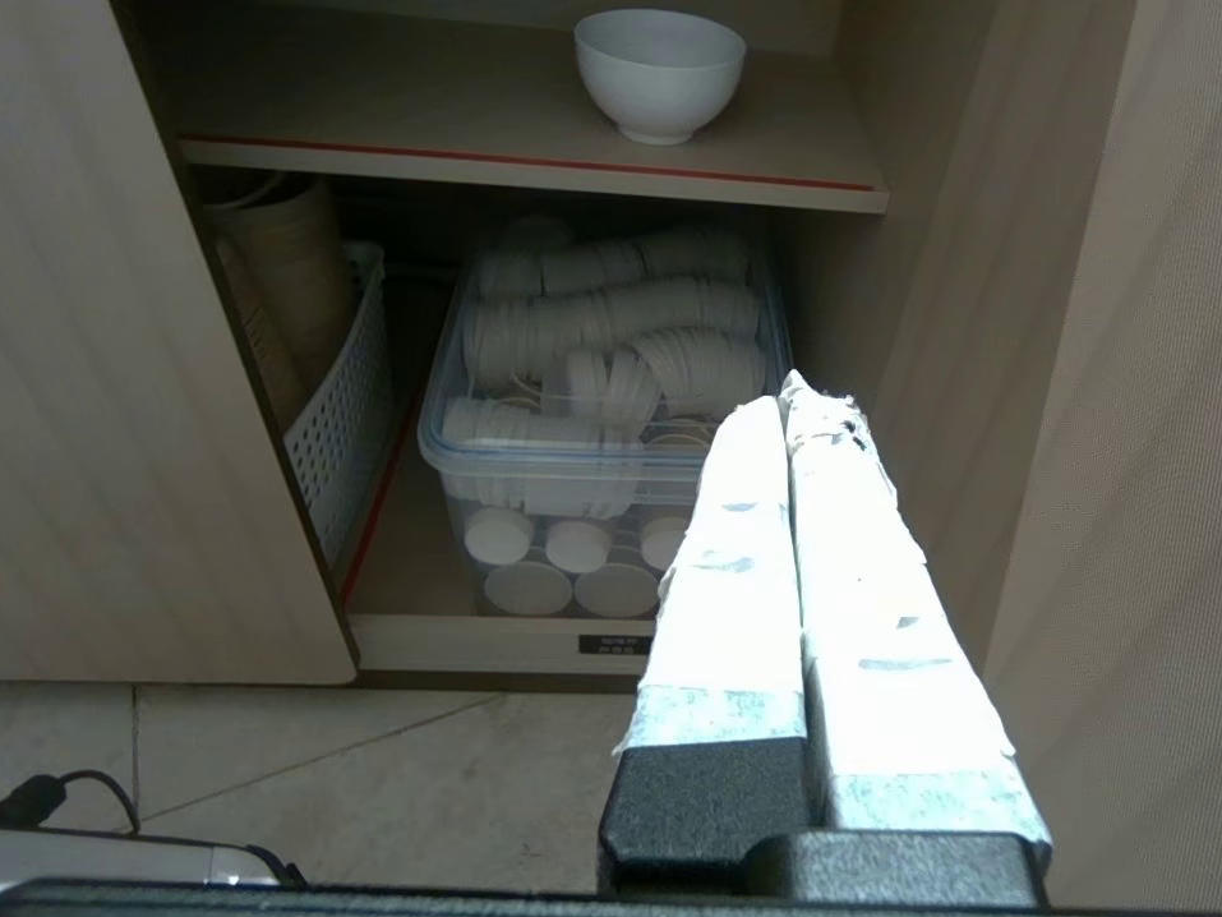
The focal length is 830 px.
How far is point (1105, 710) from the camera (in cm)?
32.5
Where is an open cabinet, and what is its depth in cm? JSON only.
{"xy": [510, 115], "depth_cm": 58.3}
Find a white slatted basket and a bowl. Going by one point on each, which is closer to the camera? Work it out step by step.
White slatted basket: at (345, 395), depth: about 74.3 cm
Bowl: at (660, 70), depth: about 51.6 cm
Comparison: 51.6 < 74.3
Closer to the camera: bowl
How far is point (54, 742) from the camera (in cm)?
73.0
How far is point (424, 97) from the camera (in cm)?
59.2
